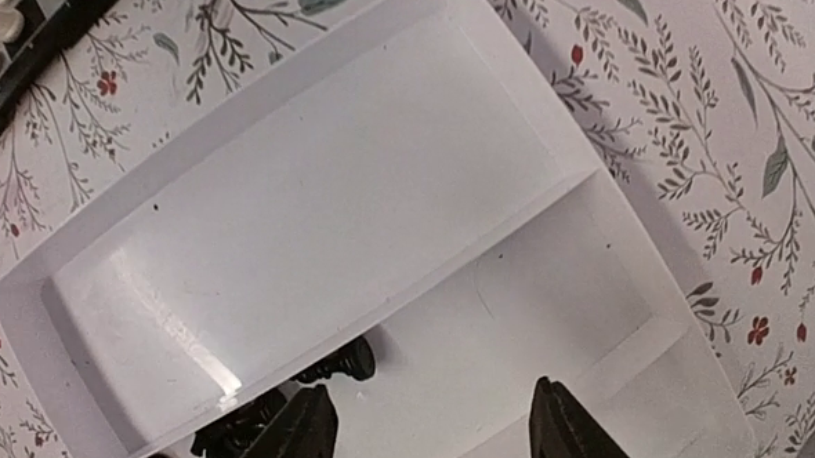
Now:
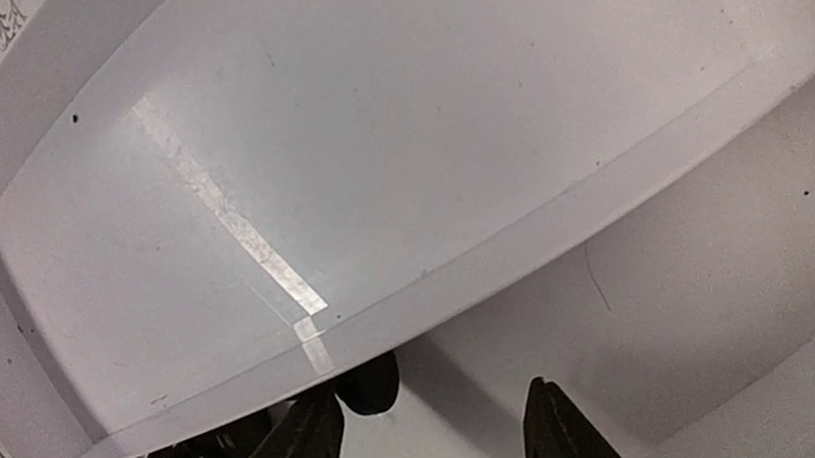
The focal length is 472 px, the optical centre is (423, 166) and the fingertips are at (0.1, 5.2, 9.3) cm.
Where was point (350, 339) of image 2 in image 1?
[341, 335]
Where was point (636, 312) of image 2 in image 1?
[510, 316]
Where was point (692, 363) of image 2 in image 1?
[556, 348]
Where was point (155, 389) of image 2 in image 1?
[197, 398]
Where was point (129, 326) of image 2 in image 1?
[182, 350]
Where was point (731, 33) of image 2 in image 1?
[551, 164]
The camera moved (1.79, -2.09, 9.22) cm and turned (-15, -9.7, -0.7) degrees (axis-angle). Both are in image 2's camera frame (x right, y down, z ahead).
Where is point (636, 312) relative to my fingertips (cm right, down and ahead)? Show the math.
Match in image 1: (510, 316)
Lens distortion: noticeable, but triangulation still works here
Without the rotation = (510, 316) rotated by (15, 9.7, 0.7) degrees = (589, 193)
Disparity in y = 193 - 312 = -119 px
Pixels from centre = 193 - 166 = 27 px
Depth = (focal length × move down - pixels from centre × move ahead) / disparity = (472 × (-2.09) - 27 × 9.22) / (-119) = (-986.48 - 248.94) / (-119) = -1235.42 / (-119) = 10.4 cm
Right of the camera ≈ 5.2 cm
Down from the camera ≈ 3.6 cm
From the fingertips = (right, down, depth) - fingertips = (5.2, 3.6, 10.4) - (0.1, 5.2, 9.3) = (5.1, -1.6, 1.1) cm
Between the fingers? no
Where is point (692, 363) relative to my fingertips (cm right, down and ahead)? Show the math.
Match in image 1: (556, 348)
Lens distortion: too large to triangulate
Estimated depth ≈ 10.2 cm
Right of the camera ≈ 7.0 cm
Down from the camera ≈ 5.2 cm
From the fingertips = (right, down, depth) - fingertips = (7.0, 5.2, 10.2) - (0.1, 5.2, 9.3) = (6.9, 0.0, 0.9) cm
Between the fingers? no
